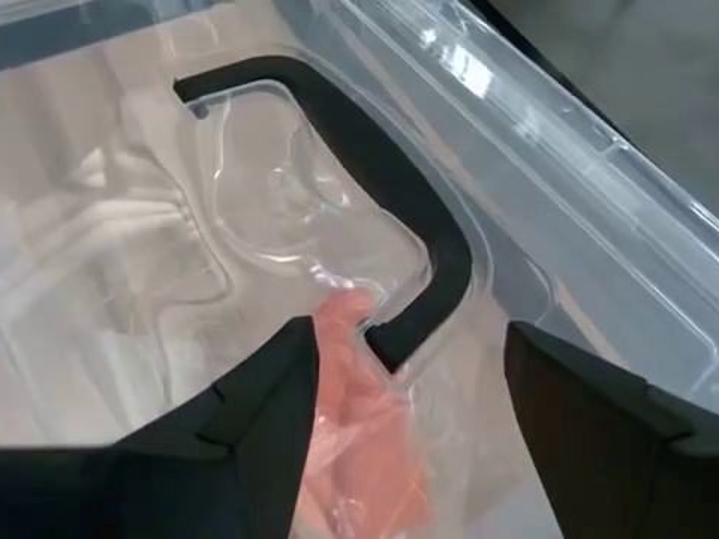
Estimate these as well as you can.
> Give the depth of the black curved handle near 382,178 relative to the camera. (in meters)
0.30 meters.
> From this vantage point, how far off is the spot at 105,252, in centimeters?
26 centimeters from the camera.
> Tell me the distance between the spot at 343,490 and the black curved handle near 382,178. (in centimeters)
About 18 centimeters, straight-line.
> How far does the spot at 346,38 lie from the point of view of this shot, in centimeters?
36 centimeters, roughly.
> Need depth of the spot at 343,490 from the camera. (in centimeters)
Estimated at 21 centimeters.
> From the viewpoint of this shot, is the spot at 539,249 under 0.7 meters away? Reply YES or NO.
YES.
